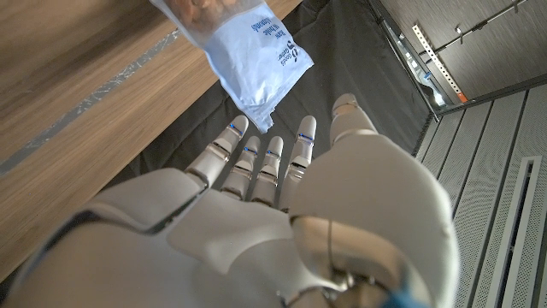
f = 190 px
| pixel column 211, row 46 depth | 0.182 meters. |
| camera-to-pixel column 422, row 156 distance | 1.991 meters. |
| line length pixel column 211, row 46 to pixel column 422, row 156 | 2.409 meters. |
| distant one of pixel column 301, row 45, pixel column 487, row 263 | Pixel column 487, row 263. |
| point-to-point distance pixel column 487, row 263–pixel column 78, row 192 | 1.820 meters. |
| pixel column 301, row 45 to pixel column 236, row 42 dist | 0.617 meters. |
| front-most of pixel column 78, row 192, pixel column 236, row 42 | Pixel column 236, row 42. |
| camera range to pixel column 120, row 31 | 0.210 meters. |
